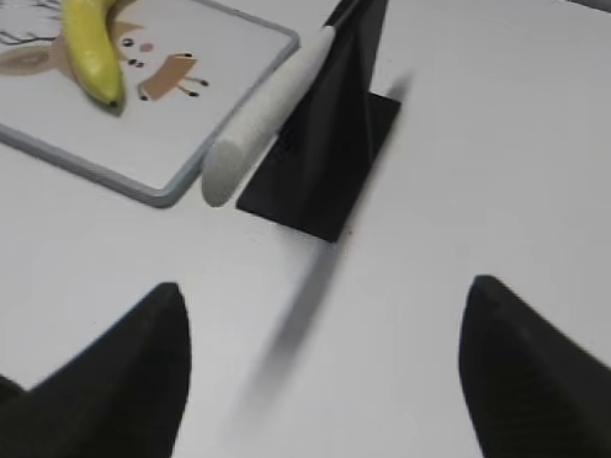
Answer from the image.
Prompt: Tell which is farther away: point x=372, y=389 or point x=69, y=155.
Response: point x=69, y=155

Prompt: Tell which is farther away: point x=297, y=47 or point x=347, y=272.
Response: point x=297, y=47

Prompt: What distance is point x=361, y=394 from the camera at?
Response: approx. 14.1 inches

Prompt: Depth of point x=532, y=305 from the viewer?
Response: approx. 15.7 inches

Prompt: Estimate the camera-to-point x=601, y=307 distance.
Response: approx. 15.8 inches

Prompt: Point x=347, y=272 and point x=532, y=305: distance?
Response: approx. 4.9 inches

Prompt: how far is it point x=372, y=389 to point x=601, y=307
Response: approx. 6.7 inches

